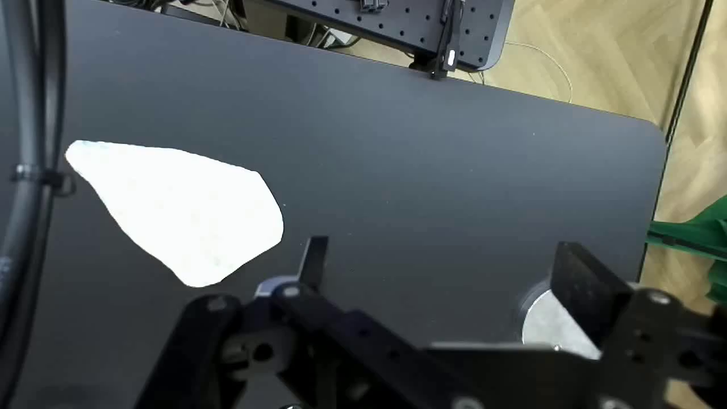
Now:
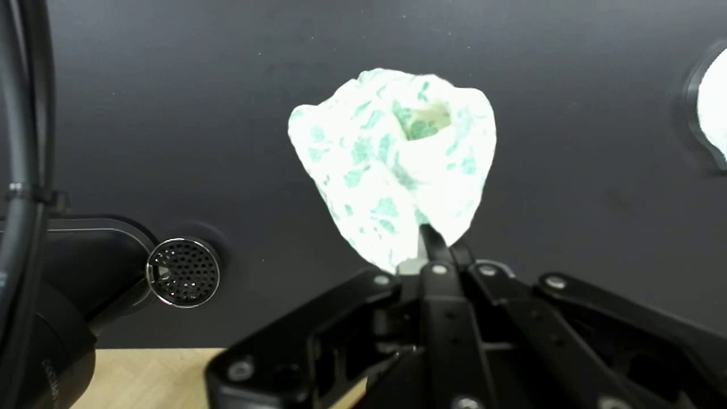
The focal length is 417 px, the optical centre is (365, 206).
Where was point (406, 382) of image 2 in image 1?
on the gripper
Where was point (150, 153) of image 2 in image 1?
[35, 344]
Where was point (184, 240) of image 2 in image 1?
out of view
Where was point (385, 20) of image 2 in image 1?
[285, 246]
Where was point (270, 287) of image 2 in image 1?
out of view
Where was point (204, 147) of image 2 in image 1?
[95, 342]
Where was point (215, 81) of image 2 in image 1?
[116, 284]
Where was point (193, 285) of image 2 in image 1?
out of view
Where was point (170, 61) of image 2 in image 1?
[72, 264]
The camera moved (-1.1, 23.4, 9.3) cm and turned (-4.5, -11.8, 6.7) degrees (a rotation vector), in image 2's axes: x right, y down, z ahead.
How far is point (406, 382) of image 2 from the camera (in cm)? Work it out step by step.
Same point in image 1: it moves with the camera, so can't triangulate
Estimated depth ≈ 8.4 cm
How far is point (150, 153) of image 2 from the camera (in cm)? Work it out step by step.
Same point in image 1: (35, 344)
Lens distortion: small
Without the rotation = (35, 344) rotated by (4.5, 11.8, -6.7) degrees = (175, 322)
Parallax in y = 322 − 153 = 169 px
Pixels from centre = 322 − 206 = 116 px
Depth = (focal length × move down − pixels from centre × move ahead) ÷ parallax = (417 × 23.4 − 116 × 9.3) ÷ 169 = (9757.8 − 1078.8) ÷ 169 = 8679 ÷ 169 = 51.4 cm
